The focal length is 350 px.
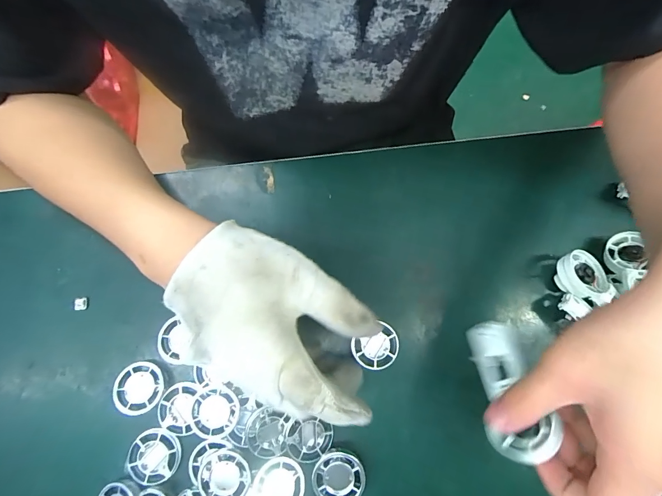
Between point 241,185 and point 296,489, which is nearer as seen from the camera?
point 296,489

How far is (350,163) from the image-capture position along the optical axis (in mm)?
336

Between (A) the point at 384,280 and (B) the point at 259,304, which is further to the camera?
(A) the point at 384,280

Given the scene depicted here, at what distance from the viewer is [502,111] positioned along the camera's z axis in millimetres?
1272

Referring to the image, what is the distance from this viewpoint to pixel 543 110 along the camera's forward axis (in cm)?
124.4

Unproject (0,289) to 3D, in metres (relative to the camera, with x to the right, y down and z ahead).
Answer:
(-0.287, 0.036, 0.306)

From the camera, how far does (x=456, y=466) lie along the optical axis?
292mm

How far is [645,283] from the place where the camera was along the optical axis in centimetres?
18.4

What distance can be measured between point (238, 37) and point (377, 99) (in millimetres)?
149

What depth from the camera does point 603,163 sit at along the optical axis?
35.2 cm

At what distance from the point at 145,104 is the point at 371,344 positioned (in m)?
0.763

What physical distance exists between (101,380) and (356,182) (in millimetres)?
278

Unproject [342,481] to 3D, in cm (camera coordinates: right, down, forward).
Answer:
(0.9, 17.7, 26.7)

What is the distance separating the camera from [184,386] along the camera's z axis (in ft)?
0.945

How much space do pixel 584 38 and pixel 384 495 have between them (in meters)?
0.394

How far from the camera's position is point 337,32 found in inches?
12.03

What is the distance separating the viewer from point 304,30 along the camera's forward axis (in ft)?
1.010

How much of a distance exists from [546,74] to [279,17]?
1.280 metres

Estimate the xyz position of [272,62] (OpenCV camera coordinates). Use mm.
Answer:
(-57, -179, 339)

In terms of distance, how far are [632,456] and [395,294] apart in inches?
7.12

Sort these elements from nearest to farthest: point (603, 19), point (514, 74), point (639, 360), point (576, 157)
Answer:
point (639, 360)
point (603, 19)
point (576, 157)
point (514, 74)

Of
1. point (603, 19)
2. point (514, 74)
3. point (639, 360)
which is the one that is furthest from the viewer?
point (514, 74)

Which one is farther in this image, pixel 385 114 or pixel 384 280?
pixel 385 114
